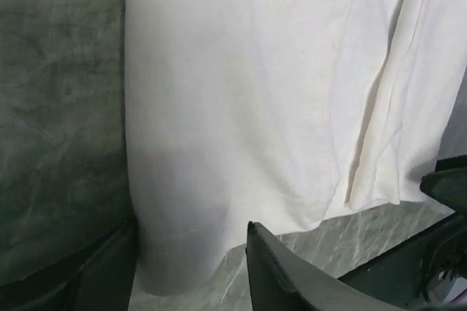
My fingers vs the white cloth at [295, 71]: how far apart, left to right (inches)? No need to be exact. Right: 2 inches
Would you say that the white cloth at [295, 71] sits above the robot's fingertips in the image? Yes
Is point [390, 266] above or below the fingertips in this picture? Below
